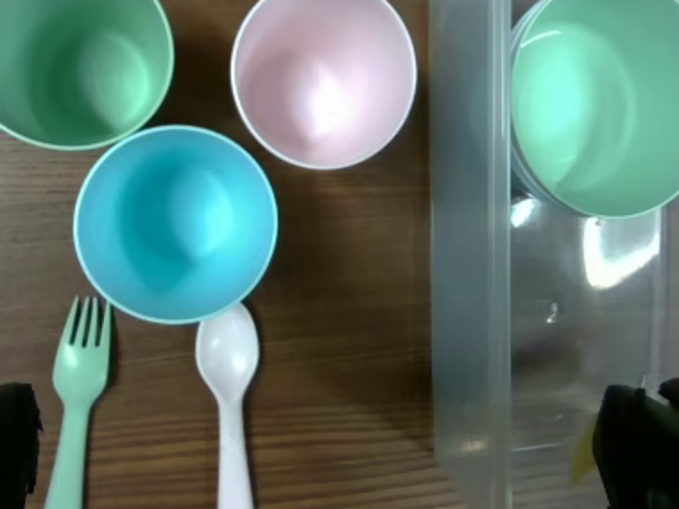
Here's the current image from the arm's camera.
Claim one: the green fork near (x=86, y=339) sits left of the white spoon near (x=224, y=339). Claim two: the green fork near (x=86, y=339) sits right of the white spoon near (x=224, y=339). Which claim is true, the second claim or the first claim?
the first claim

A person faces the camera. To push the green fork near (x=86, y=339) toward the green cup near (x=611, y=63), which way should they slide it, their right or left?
left

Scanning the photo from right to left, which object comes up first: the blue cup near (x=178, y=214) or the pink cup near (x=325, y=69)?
the pink cup

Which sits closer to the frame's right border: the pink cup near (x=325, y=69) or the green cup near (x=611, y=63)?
the green cup

